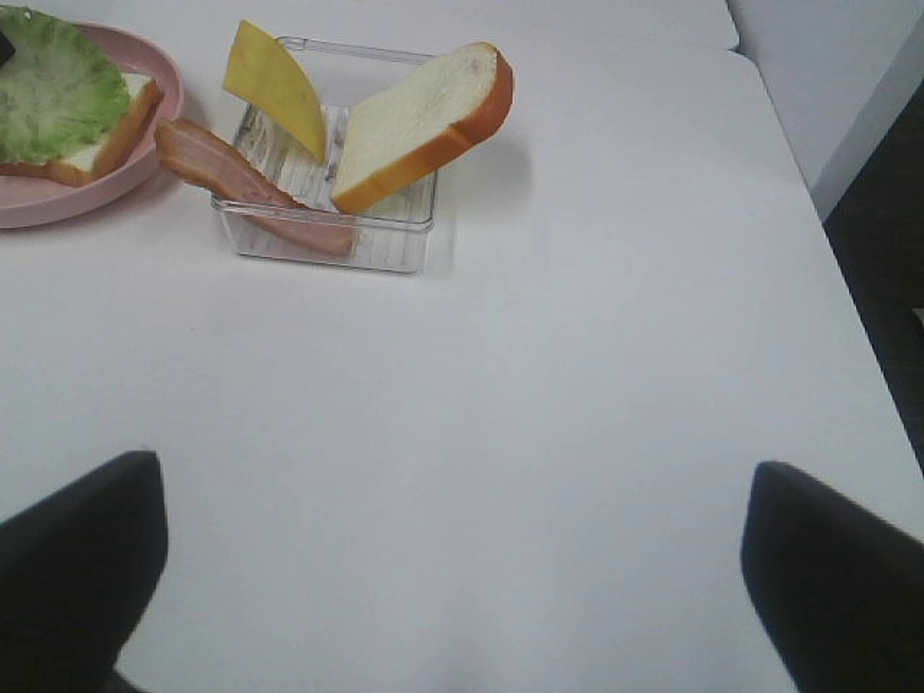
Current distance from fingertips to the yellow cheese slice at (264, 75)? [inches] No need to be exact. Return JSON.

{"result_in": 17}

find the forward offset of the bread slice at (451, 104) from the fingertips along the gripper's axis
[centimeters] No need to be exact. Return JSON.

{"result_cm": 36}

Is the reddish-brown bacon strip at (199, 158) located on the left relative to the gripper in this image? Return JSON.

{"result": true}

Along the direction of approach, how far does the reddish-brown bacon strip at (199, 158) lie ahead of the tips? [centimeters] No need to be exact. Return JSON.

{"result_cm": 32}

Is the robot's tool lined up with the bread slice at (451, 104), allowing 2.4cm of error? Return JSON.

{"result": false}

